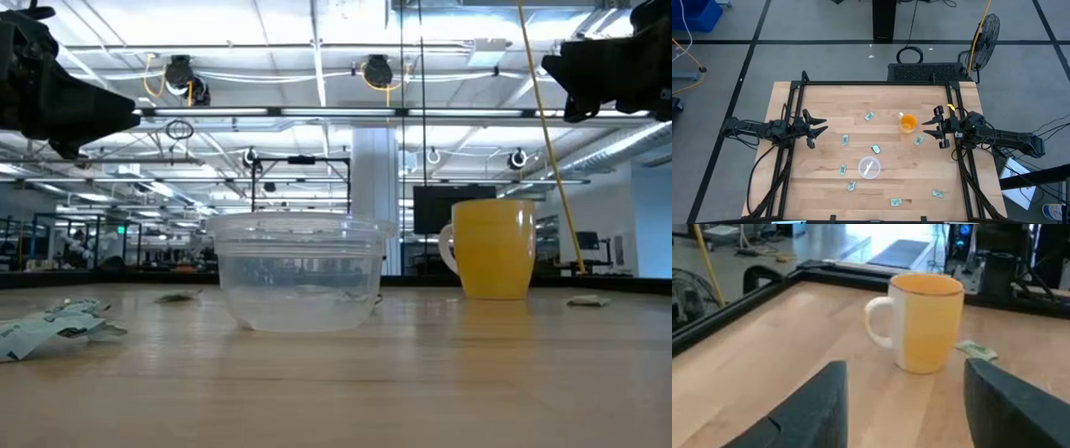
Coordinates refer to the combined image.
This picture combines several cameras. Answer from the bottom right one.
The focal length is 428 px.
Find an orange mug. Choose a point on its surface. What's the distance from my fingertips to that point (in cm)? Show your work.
Where the fingertips would meet: pixel (904, 373), depth ≈ 11.0 cm
Orange mug: pixel (922, 322), depth ≈ 47.0 cm
Ahead = object depth - fingertip depth = 47.0 - 11.0 = 36.0 cm
Right of the fingertips ≈ 5.4 cm
Down from the fingertips ≈ 0.7 cm
Total distance = √(ahead² + right² + down²) = √(36.0² + 5.4² + 0.7²) = 36.4 cm
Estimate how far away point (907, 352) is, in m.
0.494
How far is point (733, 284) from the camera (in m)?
3.621
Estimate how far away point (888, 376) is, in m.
0.493
